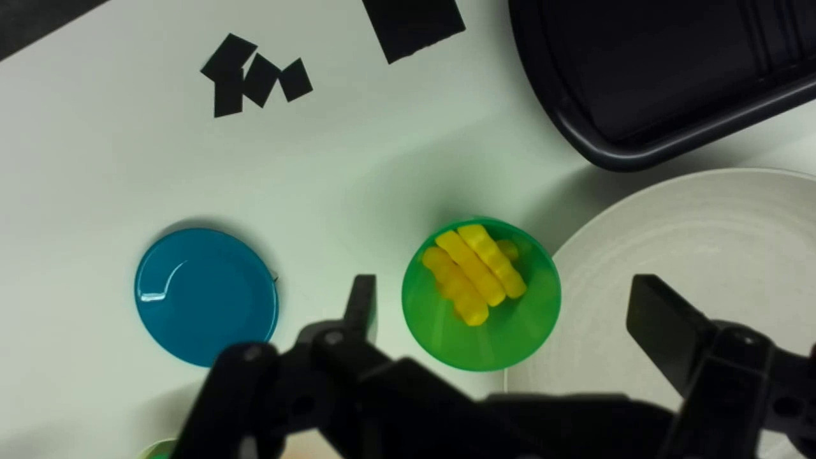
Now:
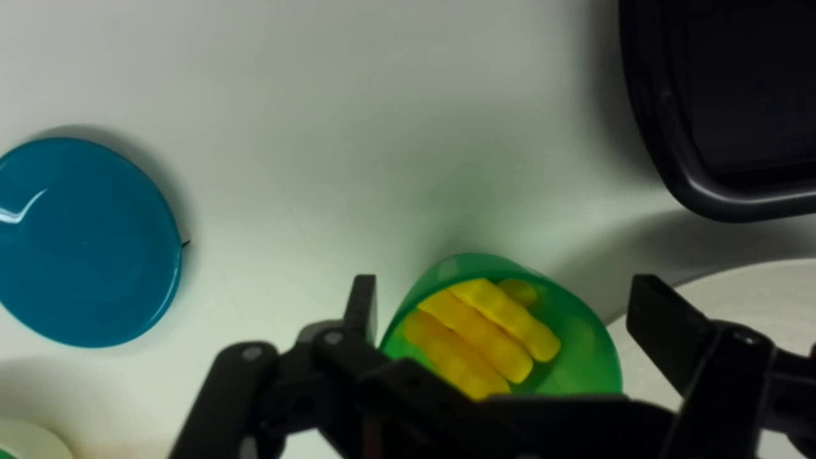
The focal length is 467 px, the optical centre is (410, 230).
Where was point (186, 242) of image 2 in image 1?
[276, 278]
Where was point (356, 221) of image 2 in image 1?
[384, 235]
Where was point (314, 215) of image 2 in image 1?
[355, 238]
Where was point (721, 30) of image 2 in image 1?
[597, 39]
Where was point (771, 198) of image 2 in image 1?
[658, 147]
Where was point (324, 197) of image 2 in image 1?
[358, 225]
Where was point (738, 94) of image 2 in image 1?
[622, 79]
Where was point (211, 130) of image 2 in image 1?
[272, 200]
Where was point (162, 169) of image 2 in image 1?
[247, 235]
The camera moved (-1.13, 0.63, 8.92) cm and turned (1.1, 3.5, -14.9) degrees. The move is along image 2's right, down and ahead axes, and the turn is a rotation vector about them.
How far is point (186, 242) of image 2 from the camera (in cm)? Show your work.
In image 1: (276, 278)
Lens distortion: small
Without the rotation = (276, 278) rotated by (-1.1, -3.5, 14.9) degrees = (235, 247)
Shift in x = 235 - 186 = 49 px
Pixels from centre = 235 - 410 = -175 px
Depth = (focal length * move right - pixels from centre * move ahead) / shift = (467 * (-1.13) - (-175) * 8.92) / 49 = (-527.71 - (-1561)) / 49 = 1033.29 / 49 = 21.1 cm
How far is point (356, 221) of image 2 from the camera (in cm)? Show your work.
In image 1: (384, 235)
Lens distortion: small
Without the rotation = (384, 235) rotated by (-1.1, -3.5, 14.9) degrees = (354, 233)
Shift in y = 233 - 221 = 12 px
Pixels from centre = 233 - 230 = 3 px
Depth = (focal length * move down - pixels from centre * move ahead) / shift = (467 * 0.63 - 3 * 8.92) / 12 = (294.21 - 26.76) / 12 = 267.45 / 12 = 22.3 cm
